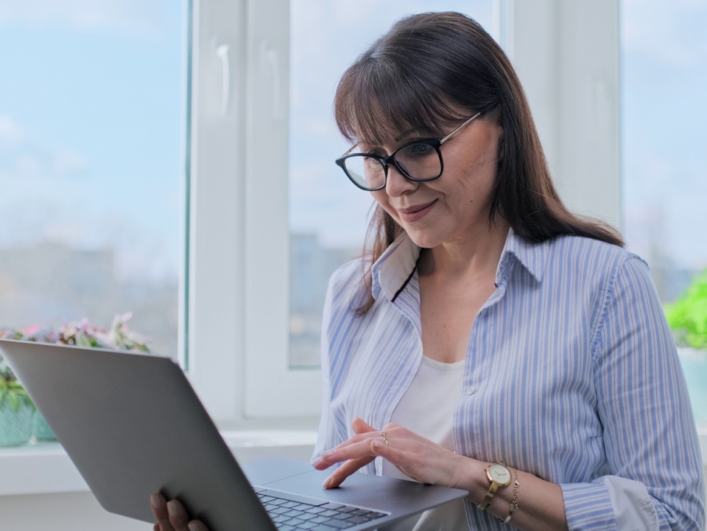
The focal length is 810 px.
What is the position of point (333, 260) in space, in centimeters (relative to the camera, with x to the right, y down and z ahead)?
(-5, -1, 190)

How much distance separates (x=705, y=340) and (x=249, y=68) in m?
1.16

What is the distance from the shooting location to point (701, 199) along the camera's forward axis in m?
1.94

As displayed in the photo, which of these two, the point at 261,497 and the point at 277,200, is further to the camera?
the point at 277,200

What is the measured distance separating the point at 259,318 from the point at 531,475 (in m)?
0.91

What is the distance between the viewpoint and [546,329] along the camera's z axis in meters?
1.09

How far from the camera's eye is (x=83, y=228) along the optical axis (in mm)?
1780

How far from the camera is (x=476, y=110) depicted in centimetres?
114

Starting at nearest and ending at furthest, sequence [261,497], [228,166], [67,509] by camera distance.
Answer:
[261,497] → [67,509] → [228,166]

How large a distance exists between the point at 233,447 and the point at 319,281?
48 centimetres

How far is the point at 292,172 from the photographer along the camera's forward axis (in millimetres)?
1872

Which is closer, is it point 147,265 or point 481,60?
point 481,60

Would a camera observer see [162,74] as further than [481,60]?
Yes

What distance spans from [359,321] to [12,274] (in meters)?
0.84

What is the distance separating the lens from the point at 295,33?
73.1 inches

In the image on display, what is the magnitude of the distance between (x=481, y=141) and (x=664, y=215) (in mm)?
985

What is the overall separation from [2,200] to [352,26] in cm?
86

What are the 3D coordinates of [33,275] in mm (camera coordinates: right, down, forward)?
(-679, 21, 1756)

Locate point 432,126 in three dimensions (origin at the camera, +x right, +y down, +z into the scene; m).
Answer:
(0.11, -0.19, 1.11)

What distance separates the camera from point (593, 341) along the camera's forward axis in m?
1.07

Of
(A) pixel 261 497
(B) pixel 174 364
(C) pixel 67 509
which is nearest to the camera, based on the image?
(B) pixel 174 364

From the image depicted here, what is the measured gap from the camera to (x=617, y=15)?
6.24 ft

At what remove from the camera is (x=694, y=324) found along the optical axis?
174cm
